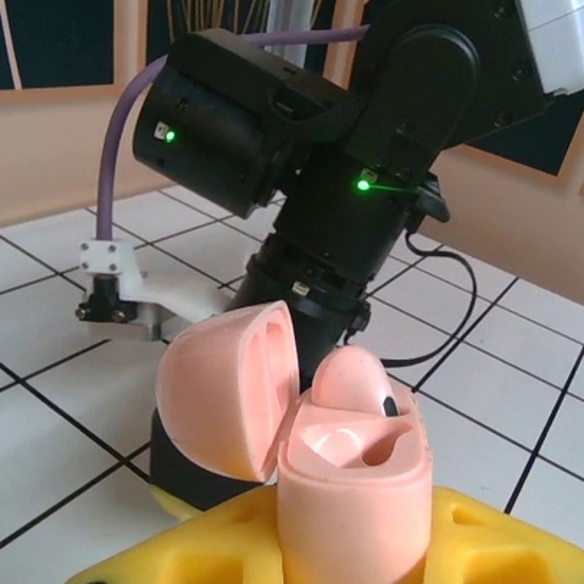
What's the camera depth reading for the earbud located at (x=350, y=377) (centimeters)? about 9.0 centimeters
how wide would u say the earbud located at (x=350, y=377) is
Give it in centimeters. about 1.2 centimeters
